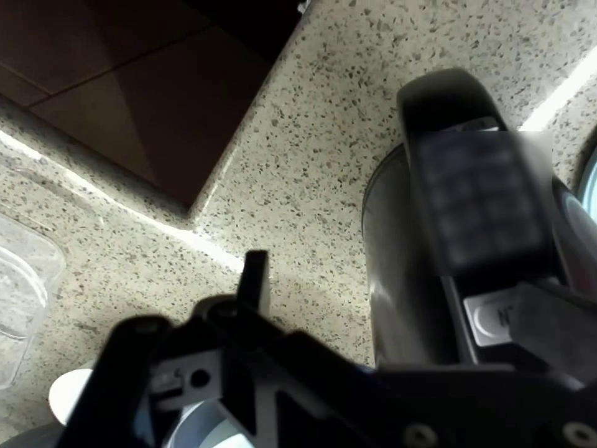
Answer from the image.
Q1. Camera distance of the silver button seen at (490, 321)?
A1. 14.9 cm

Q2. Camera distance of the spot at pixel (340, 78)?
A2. 33.7 cm

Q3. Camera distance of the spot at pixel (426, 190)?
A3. 16.0 cm

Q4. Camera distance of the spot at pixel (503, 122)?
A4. 16.2 cm

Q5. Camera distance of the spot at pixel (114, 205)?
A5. 41.5 cm

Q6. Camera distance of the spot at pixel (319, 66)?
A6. 33.4 cm

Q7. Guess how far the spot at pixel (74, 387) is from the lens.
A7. 45.6 cm

